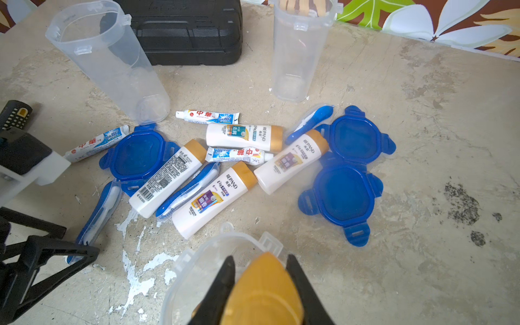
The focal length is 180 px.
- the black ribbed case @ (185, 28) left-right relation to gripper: left
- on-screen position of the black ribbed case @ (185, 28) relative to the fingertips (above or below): above
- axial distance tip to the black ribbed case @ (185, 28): 0.31 meters
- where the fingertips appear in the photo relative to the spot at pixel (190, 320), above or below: above
